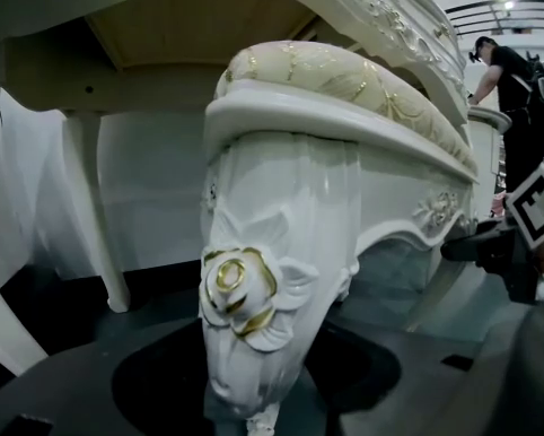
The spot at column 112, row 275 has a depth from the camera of 0.321 m.
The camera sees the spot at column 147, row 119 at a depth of 0.324 m.
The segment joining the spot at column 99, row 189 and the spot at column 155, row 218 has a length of 0.169 m.
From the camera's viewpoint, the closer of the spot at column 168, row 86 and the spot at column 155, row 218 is the spot at column 168, row 86.
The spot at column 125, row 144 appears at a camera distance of 0.321 m.
